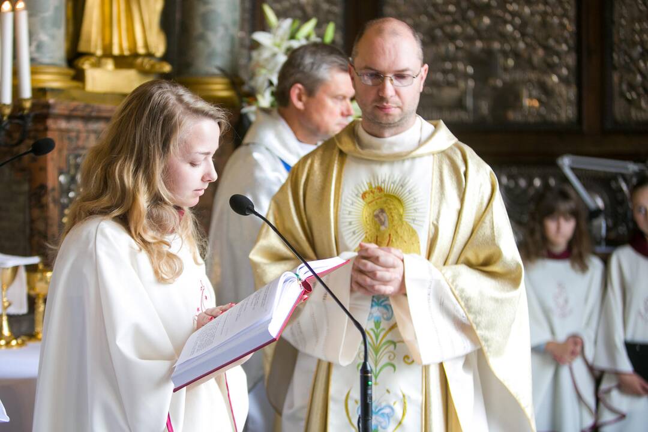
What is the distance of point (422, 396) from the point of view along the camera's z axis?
9.11ft

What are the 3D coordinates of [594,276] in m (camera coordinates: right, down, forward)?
(1.44, 0.32, 4.67)

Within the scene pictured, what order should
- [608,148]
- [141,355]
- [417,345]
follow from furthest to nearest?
[608,148], [417,345], [141,355]

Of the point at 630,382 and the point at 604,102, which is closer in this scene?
the point at 630,382

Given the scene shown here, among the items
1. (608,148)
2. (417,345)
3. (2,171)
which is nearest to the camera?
(417,345)

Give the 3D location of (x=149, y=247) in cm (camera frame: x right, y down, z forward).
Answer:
(-42, 8, 212)

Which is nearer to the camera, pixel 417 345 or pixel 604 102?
pixel 417 345

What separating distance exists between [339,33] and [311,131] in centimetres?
194

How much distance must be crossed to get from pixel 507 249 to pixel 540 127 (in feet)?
9.63

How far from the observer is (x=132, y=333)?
2027 mm

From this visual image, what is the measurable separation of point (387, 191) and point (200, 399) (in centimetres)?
107

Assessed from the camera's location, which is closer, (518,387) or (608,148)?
(518,387)

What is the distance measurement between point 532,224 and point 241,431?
2.76 m

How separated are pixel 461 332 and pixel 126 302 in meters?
1.15

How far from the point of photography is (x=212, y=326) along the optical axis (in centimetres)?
202

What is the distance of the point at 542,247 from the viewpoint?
185 inches

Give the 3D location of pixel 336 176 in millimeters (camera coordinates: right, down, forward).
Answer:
(44, -133, 2984)

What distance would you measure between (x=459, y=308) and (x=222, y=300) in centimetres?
142

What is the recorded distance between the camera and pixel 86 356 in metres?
2.04

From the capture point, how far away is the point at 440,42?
5633 mm

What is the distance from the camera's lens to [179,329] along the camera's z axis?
7.04 feet

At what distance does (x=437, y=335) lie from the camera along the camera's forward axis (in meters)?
2.70

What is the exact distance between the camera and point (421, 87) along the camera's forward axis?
2.88 metres
